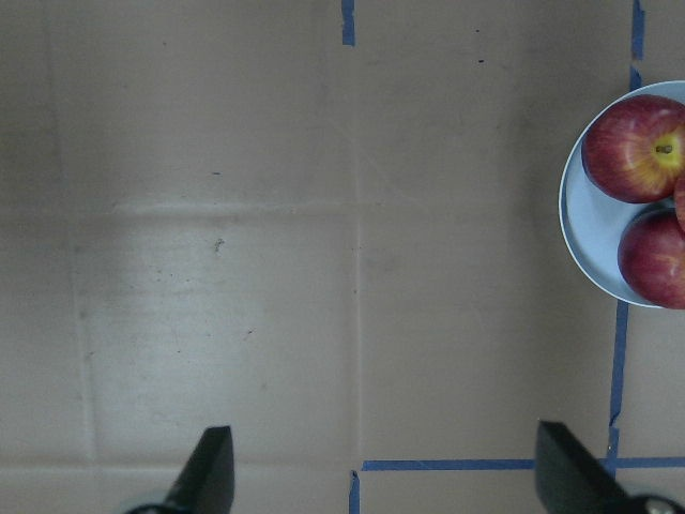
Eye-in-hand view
Operator: Find the distance between the plate at <584, 236> and the camera.
Robot: 16.6 in
Operator: How far does the camera sit from the spot at <422, 16>?
Robot: 15.9 in
Operator: between the spot at <311, 488> and the spot at <254, 28> which is further from camera
Robot: the spot at <311, 488>
Operator: How much distance lies between the plate at <584, 236> and the spot at <377, 408>, point to point?
Robot: 9.3 in
Operator: Give me the direct distance from the spot at <254, 28> to the spot at <81, 298>.
Robot: 10.9 in
Operator: camera to the spot at <495, 215> distance pls
Robot: 16.8 in
Operator: the camera and the spot at <217, 119> less than 10 in apart?
Robot: no
Operator: How far from the camera would you say the spot at <81, 298> is?
Robot: 17.4 in
